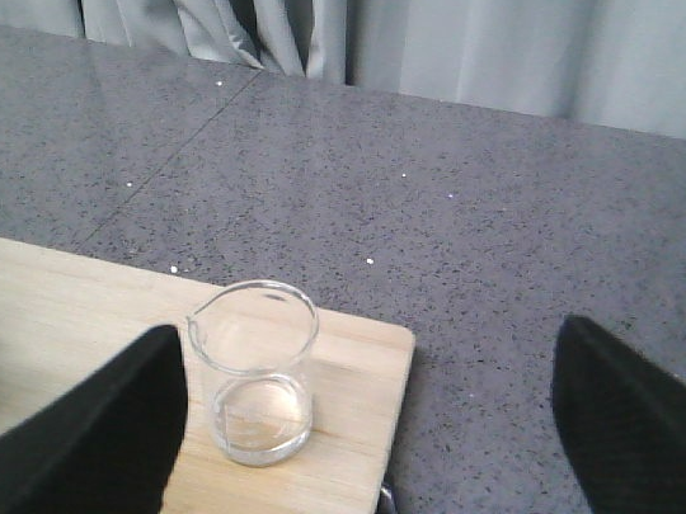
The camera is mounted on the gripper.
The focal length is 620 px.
Sideways move to line up with the wooden board at (50,314), please.
A: 6.4 inches left
B: 6.4 inches right
A: 6.4 inches left
Going 4 inches along the direction the fingers point: short of the wooden board at (50,314) still?
A: Yes
B: No
A: Yes
